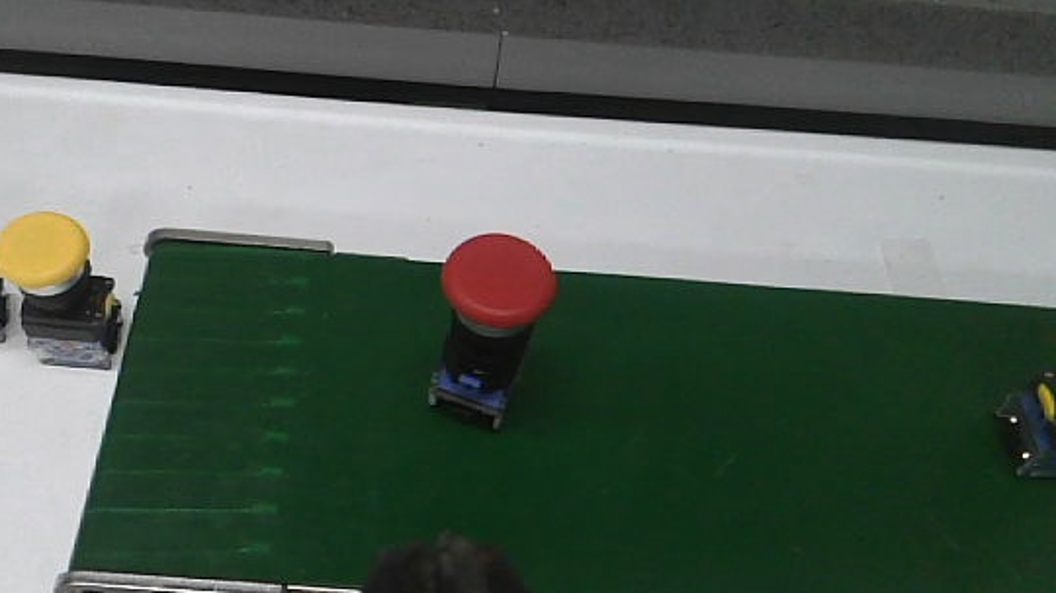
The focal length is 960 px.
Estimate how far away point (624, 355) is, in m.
0.403
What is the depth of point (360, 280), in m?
0.412
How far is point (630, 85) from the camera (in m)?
0.561
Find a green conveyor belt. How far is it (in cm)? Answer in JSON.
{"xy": [714, 449], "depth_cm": 38.3}
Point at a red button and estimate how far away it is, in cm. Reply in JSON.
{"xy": [497, 278], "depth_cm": 32.1}
